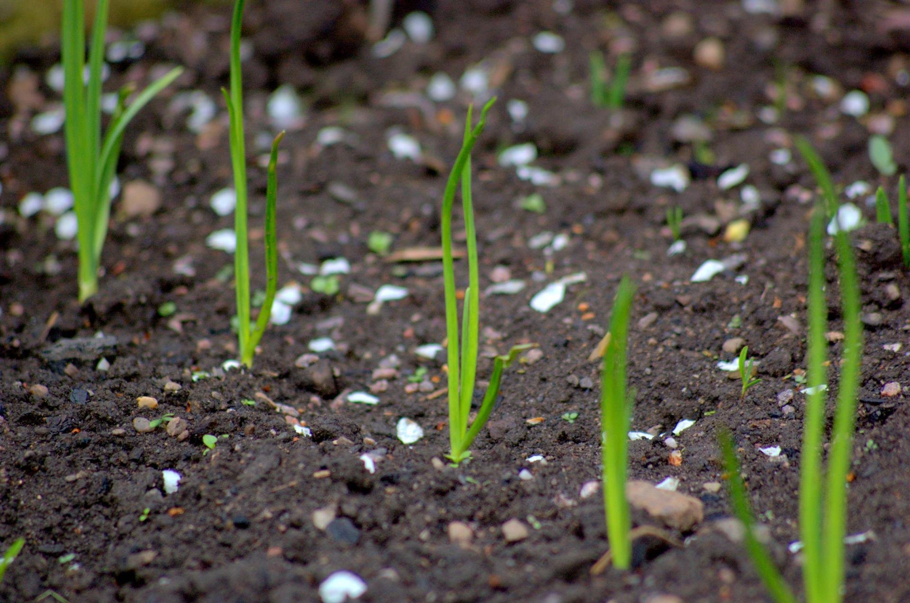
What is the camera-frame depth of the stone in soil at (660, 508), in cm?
158.8
